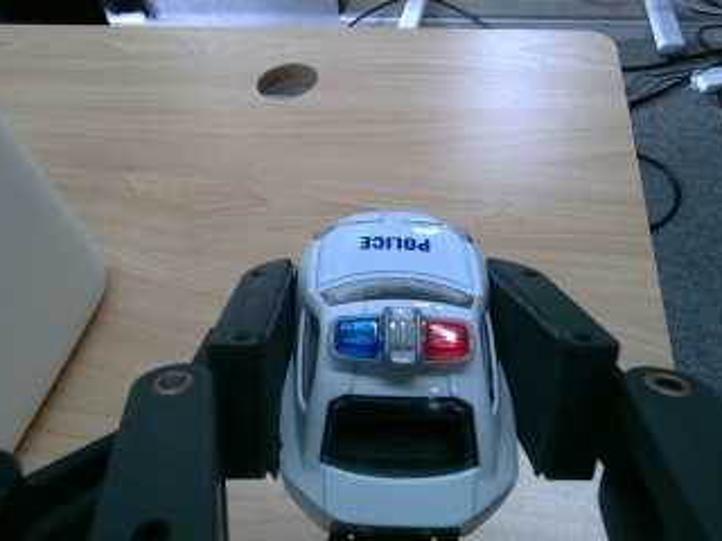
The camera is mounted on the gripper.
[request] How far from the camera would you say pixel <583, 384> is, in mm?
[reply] About 72 millimetres
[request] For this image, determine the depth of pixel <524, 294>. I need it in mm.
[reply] About 86 millimetres
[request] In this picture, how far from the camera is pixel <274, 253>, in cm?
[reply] About 28.6 centimetres
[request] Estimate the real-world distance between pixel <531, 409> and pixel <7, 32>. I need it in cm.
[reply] About 63.1 centimetres
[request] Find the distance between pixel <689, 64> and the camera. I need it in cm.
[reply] About 137.3 centimetres
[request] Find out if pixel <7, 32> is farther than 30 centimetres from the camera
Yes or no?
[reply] Yes
